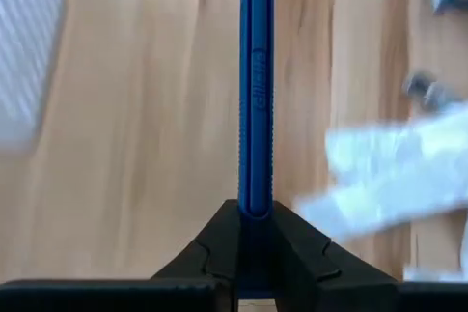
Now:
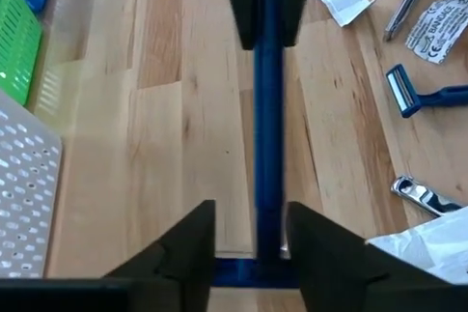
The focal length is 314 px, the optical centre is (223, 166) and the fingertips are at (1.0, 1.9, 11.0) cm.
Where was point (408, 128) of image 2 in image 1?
[435, 29]
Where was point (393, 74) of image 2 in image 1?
out of view
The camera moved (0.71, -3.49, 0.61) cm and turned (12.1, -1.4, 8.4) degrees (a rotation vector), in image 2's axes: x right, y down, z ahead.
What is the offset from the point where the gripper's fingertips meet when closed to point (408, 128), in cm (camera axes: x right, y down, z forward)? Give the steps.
Same point in image 1: (435, 29)
Lens distortion: small
Corrected for the turn = (435, 29) rotated by (-12.1, 1.4, -8.4) degrees = (413, 73)
Disparity in y = 73 - 128 = -55 px
Pixels from centre = 73 - 166 = -93 px
Depth = (focal length · move down - pixels from centre · move ahead) / disparity = (314 · (-3.49) - (-93) · 0.61) / (-55) = (-1095.86 - (-56.73)) / (-55) = -1039.13 / (-55) = 18.9 cm
Right of the camera ≈ 11.3 cm
Down from the camera ≈ -2.3 cm
From the fingertips = (right, down, depth) - fingertips = (11.3, -2.3, 18.9) - (1.0, 1.9, 11.0) = (10.3, -4.2, 7.9) cm
If I closed now, would that point be between the fingertips? no
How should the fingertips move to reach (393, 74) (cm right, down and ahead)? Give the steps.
Same point in image 1: out of view, so can't triangulate
Estimated depth ≈ 19.4 cm
Right of the camera = (x - centre x) · depth / focal length = (393 - 223) · 19.4 / 314 = 10.5 cm
Down from the camera = (y - centre y) · depth / focal length = (74 - 166) · 19.4 / 314 = -5.7 cm
From the fingertips = (right, down, depth) - fingertips = (10.5, -5.7, 19.4) - (1.0, 1.9, 11.0) = (9.5, -7.6, 8.4) cm
If I closed now, would that point be between the fingertips? no
